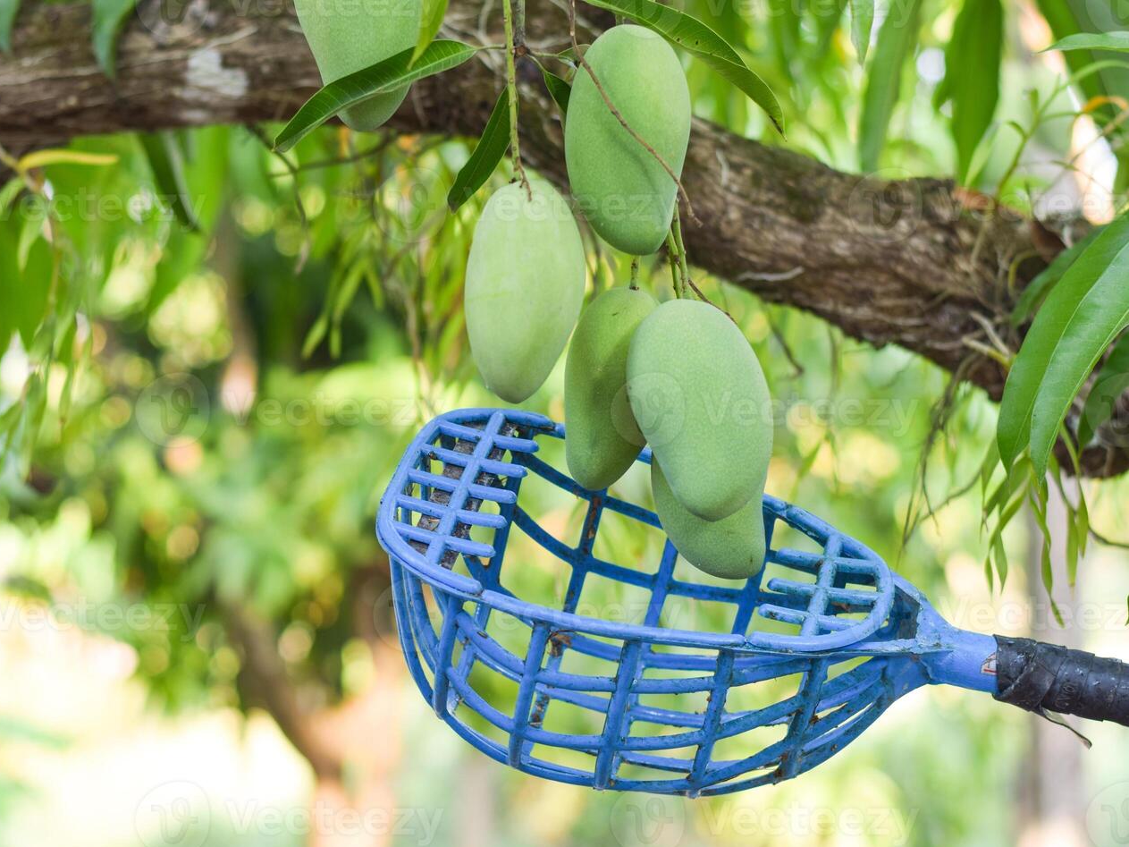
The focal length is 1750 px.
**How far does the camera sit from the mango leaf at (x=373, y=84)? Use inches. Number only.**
31.2

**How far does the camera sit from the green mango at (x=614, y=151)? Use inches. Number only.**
32.0

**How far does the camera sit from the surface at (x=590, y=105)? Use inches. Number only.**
32.3

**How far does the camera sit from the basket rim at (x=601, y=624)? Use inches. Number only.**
30.3

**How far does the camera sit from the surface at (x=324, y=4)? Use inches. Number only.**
31.9

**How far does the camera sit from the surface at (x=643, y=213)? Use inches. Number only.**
31.8

